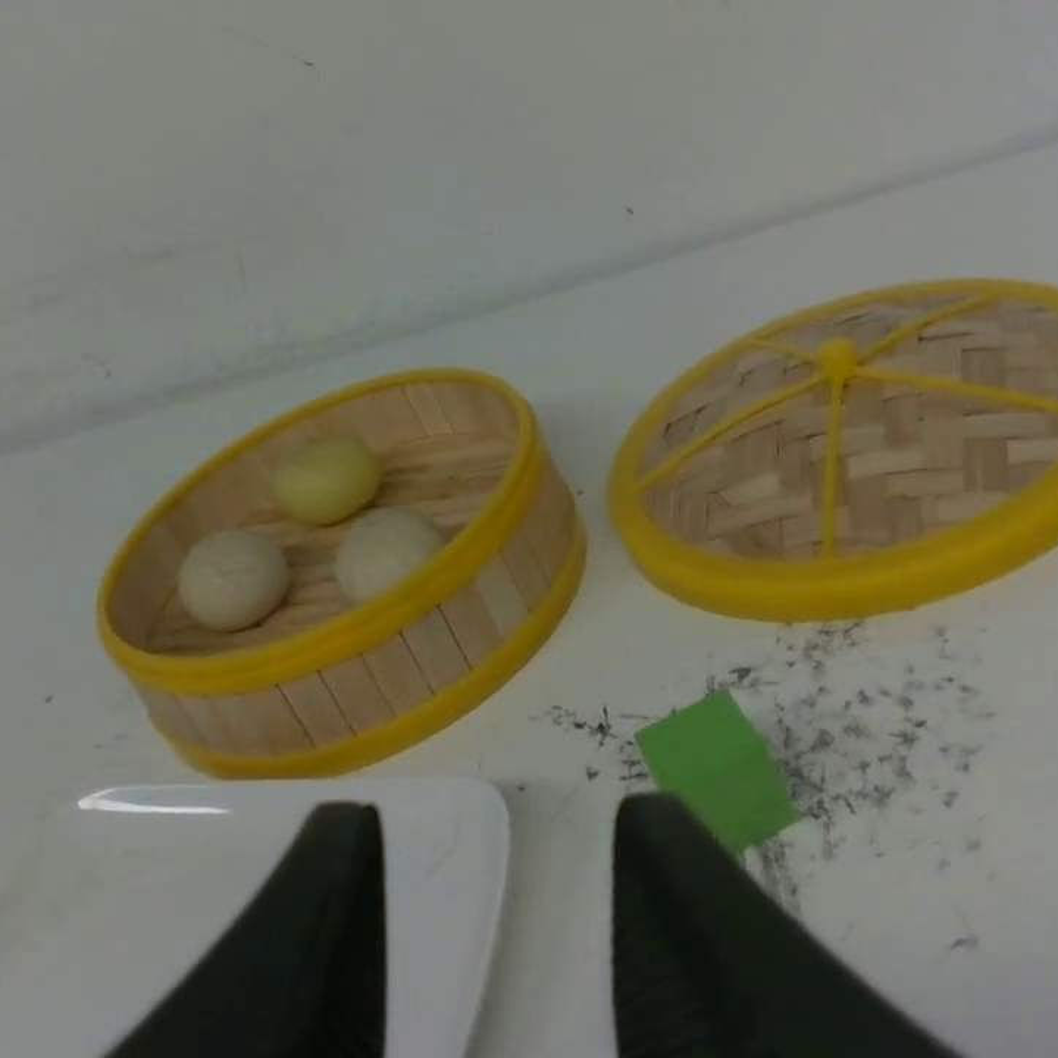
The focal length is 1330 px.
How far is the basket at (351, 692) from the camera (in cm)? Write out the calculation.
Real size: about 18.6 cm
Edge pixels: (140, 694), (554, 466)
Size in pixels = sqrt((554 - 140)^2 + (694 - 466)^2) = 473 px
Distance = focal length * real size / size in pixels = 1330 * 18.6 / 473 = 52.3 cm
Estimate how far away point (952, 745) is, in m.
0.41
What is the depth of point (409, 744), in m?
0.51
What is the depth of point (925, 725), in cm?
41.5
